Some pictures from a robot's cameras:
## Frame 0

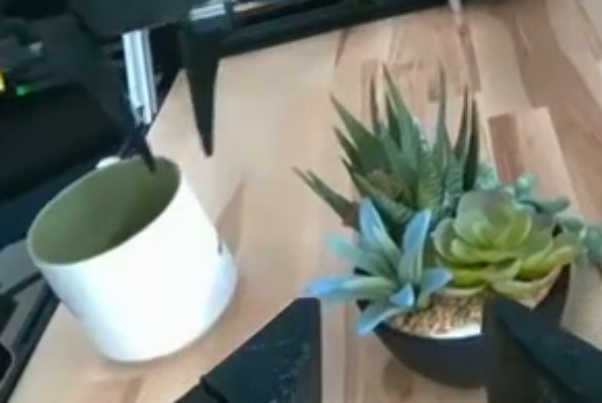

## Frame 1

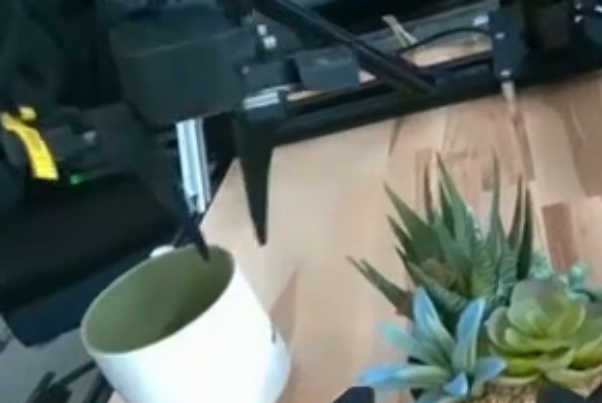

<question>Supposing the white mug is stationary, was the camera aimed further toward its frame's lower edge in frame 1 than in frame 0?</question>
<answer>no</answer>
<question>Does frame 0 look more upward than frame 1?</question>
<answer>no</answer>
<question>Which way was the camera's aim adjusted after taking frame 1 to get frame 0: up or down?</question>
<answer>down</answer>
